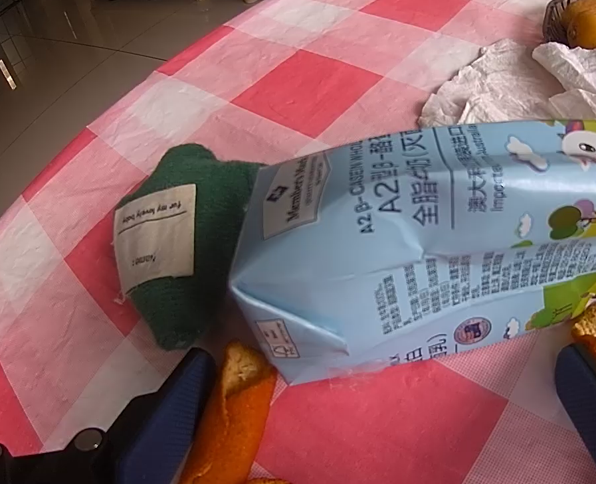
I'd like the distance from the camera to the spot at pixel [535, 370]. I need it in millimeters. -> It's 89 millimeters away.
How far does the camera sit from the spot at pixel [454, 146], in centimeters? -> It's 7.0 centimeters away.
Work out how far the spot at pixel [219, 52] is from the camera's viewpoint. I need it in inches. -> It's roughly 8.1 inches from the lens.
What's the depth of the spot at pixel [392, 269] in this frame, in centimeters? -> Its depth is about 7.4 centimeters.
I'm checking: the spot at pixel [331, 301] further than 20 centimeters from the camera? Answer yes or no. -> No
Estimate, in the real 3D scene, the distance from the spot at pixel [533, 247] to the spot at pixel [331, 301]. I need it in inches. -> About 1.6 inches apart.
